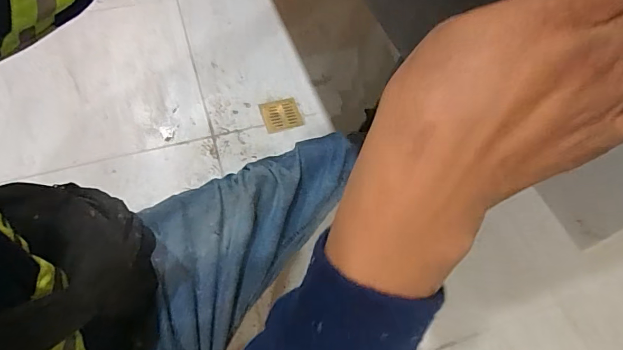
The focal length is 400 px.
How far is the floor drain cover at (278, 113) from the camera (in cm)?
110.7
